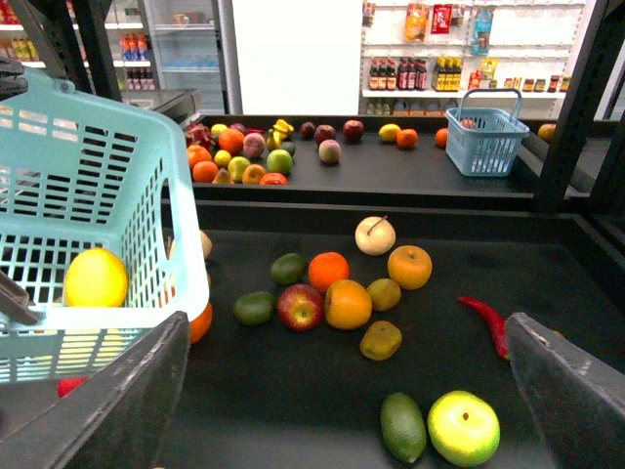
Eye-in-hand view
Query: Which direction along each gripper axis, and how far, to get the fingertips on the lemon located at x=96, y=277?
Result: 26.0 cm to the left, 19.3 cm down, 28.9 cm forward
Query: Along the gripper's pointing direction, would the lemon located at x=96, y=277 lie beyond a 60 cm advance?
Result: no
